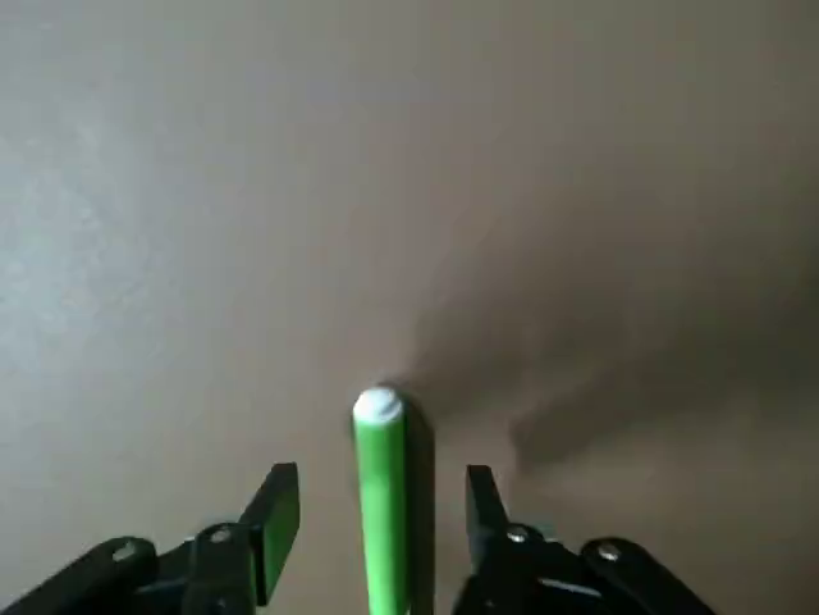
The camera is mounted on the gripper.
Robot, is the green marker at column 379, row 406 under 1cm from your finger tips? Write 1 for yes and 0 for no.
0
